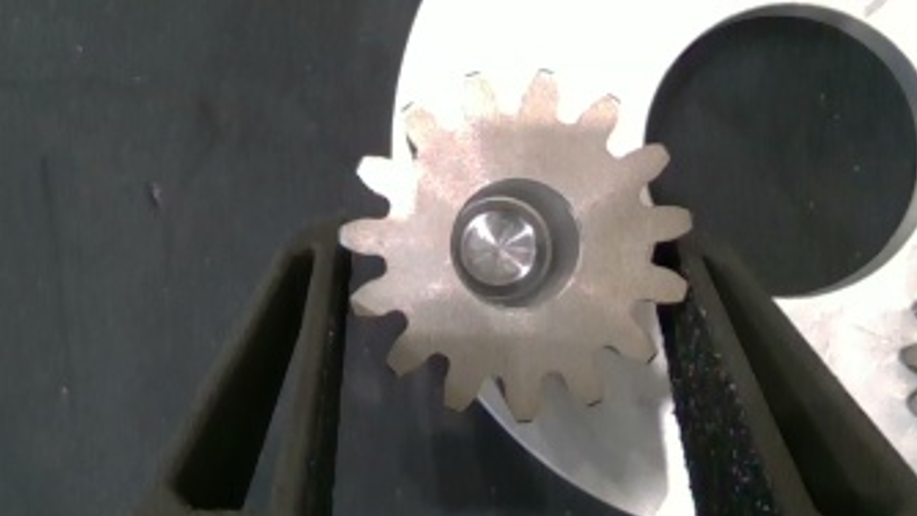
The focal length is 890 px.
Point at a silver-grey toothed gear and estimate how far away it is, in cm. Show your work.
Pixel: (520, 231)
Edges: (393, 369), (609, 153)
Apparent size = sqrt((609 - 393)^2 + (369 - 153)^2) = 305 px
Physical size ≈ 3.7 cm
Depth = focal length * physical size / apparent size = 890 * 3.7 / 305 = 10.8 cm
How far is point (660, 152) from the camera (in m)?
0.11
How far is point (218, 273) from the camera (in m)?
0.16
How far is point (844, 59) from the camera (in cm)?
15.9
